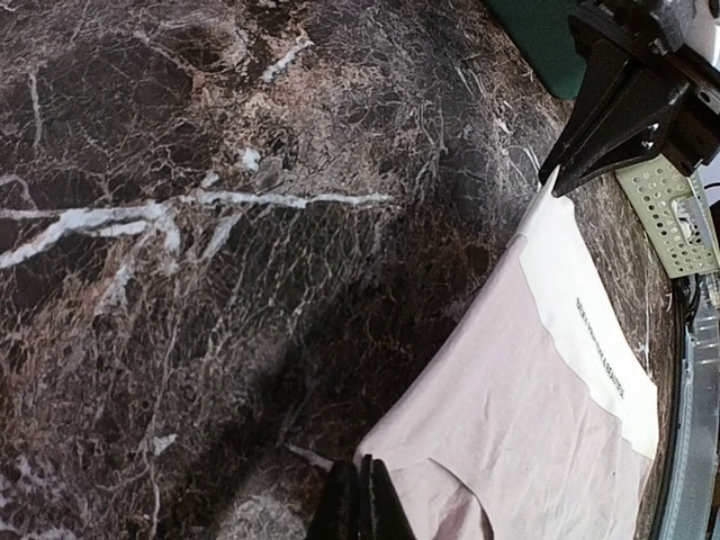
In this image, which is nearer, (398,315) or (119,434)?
(119,434)

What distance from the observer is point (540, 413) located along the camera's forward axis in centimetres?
17.4

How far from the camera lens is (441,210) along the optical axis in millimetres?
178

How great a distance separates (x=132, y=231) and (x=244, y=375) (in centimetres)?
5.7

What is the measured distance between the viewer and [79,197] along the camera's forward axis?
0.10 meters

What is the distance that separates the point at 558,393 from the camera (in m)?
0.19

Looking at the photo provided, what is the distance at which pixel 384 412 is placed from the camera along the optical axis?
0.444 feet

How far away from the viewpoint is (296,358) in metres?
0.12

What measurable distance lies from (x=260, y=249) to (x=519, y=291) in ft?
0.41

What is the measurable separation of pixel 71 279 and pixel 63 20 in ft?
0.36

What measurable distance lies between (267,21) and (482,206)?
0.14m

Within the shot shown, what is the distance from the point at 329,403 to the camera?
12.6 centimetres

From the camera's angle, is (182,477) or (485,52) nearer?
(182,477)

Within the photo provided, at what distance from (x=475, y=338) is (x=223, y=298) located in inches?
3.81

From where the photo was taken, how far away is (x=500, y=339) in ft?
0.54

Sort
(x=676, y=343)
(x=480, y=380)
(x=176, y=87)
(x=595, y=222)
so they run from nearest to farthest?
(x=176, y=87) → (x=480, y=380) → (x=595, y=222) → (x=676, y=343)

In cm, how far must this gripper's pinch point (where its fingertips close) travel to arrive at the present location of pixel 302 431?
3.2

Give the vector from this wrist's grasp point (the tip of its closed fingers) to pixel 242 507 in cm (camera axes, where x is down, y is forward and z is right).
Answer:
(1.9, 0.9, -3.6)

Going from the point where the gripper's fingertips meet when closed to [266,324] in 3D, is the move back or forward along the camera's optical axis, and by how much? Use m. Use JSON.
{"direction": "forward", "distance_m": 0.029}

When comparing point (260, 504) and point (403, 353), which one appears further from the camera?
point (403, 353)

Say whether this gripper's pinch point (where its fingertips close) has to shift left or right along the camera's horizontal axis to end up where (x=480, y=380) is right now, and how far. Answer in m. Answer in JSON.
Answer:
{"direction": "right", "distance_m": 0.052}

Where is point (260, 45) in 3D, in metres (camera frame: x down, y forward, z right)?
(-0.101, 0.149, -0.040)

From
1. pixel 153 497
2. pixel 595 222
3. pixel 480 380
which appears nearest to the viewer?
pixel 153 497

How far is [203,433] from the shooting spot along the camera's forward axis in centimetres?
10.2

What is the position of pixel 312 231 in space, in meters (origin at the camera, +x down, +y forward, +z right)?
(-0.015, 0.139, -0.014)

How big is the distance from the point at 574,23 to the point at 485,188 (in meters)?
0.11

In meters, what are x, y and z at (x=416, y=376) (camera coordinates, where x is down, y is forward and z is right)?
(0.041, 0.147, 0.026)
